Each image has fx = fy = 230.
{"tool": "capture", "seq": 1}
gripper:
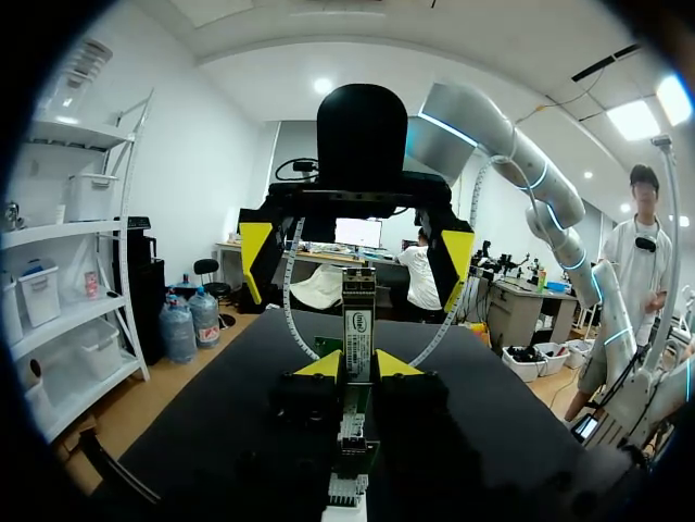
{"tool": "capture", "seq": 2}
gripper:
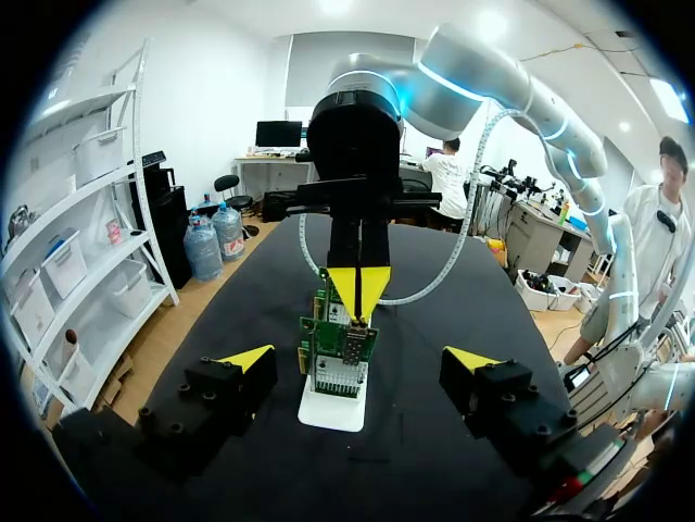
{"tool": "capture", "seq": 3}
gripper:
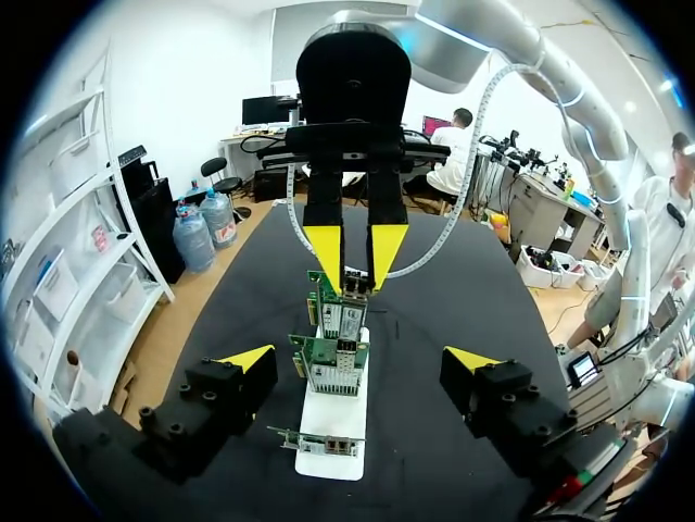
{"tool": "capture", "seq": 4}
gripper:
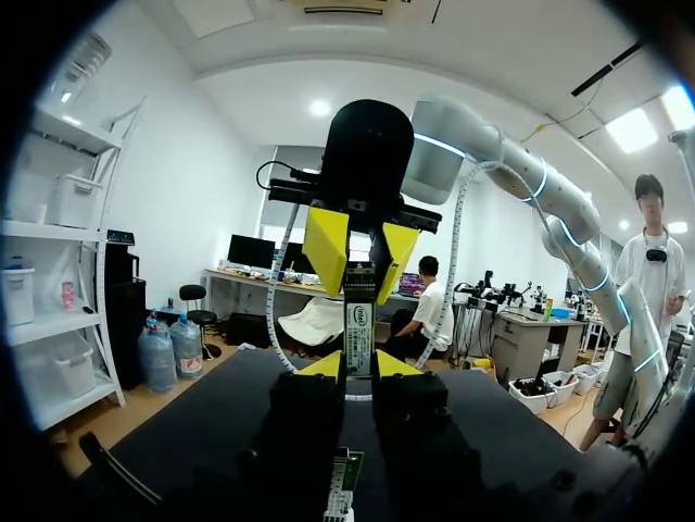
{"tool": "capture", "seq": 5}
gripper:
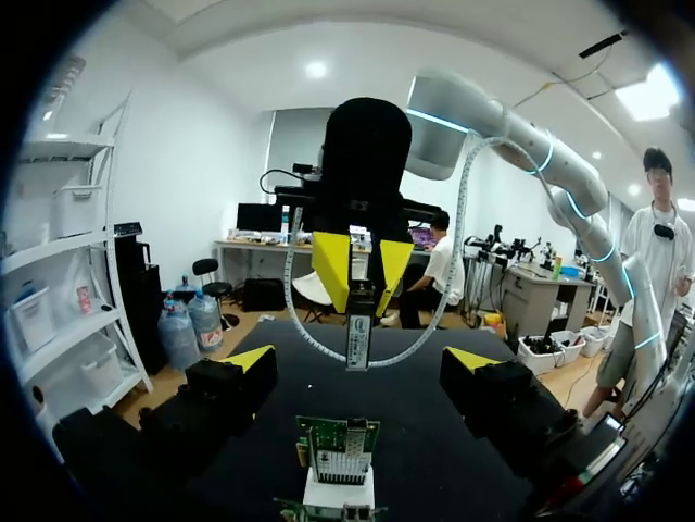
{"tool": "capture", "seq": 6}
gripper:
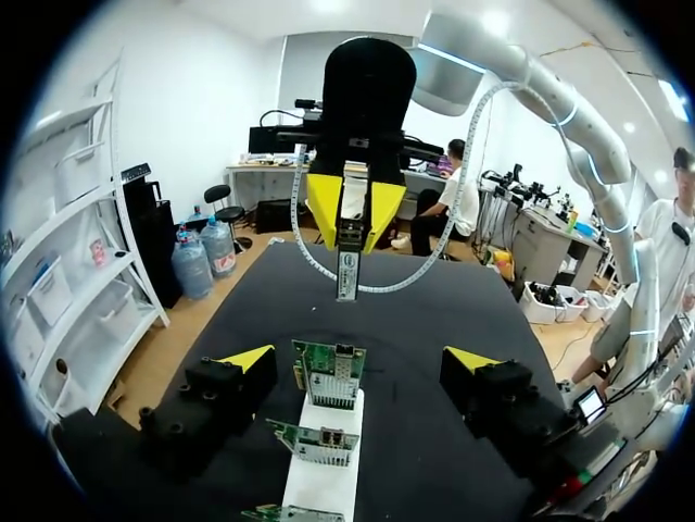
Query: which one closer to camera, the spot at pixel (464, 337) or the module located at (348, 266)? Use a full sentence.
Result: Out of the spot at pixel (464, 337) and the module located at (348, 266), closest to the camera is the module located at (348, 266).
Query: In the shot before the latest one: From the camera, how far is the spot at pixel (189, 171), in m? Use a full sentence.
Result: The distance from the camera to the spot at pixel (189, 171) is 1.64 m.
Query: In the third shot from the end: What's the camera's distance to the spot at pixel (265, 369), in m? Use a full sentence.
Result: The spot at pixel (265, 369) is at a depth of 0.45 m.
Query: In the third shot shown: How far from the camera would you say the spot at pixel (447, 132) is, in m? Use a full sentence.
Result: The z-distance from the camera to the spot at pixel (447, 132) is 1.61 m.
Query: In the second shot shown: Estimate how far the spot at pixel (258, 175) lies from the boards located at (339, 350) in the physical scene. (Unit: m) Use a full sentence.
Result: Between the boards located at (339, 350) and the spot at pixel (258, 175), the distance is 3.26 m.
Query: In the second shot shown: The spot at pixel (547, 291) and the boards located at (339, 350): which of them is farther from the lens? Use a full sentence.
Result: Seen from the camera, of the spot at pixel (547, 291) and the boards located at (339, 350) the further one is the spot at pixel (547, 291).
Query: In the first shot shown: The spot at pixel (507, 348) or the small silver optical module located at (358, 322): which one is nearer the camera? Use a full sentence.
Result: Of the spot at pixel (507, 348) and the small silver optical module located at (358, 322), the shallower in depth is the small silver optical module located at (358, 322).
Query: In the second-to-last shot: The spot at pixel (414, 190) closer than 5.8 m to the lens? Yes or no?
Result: Yes
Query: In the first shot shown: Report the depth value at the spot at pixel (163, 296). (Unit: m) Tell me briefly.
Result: The spot at pixel (163, 296) sits 1.19 m from the camera.
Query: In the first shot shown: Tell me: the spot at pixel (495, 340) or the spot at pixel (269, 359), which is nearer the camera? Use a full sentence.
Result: Depth-wise, of the spot at pixel (495, 340) and the spot at pixel (269, 359), the nearer is the spot at pixel (269, 359).
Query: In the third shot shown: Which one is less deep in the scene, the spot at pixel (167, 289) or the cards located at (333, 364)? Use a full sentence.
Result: Between the spot at pixel (167, 289) and the cards located at (333, 364), the one closer to the camera is the cards located at (333, 364).
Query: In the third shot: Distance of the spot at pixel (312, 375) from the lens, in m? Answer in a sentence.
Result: The camera's distance to the spot at pixel (312, 375) comes out to 0.21 m.
